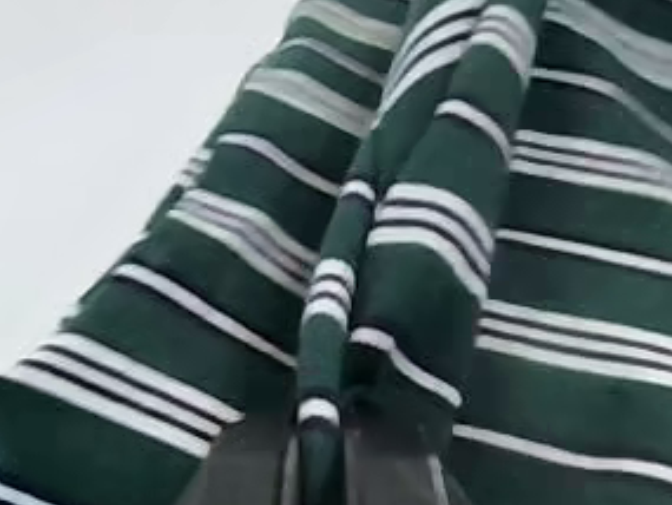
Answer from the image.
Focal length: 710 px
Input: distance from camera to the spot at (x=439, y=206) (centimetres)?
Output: 10.4
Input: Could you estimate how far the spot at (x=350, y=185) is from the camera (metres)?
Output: 0.112
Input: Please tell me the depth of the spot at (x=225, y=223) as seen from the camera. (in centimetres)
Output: 11.2
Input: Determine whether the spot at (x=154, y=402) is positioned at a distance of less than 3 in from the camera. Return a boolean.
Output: false
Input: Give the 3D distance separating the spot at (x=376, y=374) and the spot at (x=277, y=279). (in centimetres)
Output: 2.4
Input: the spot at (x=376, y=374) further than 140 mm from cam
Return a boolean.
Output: false
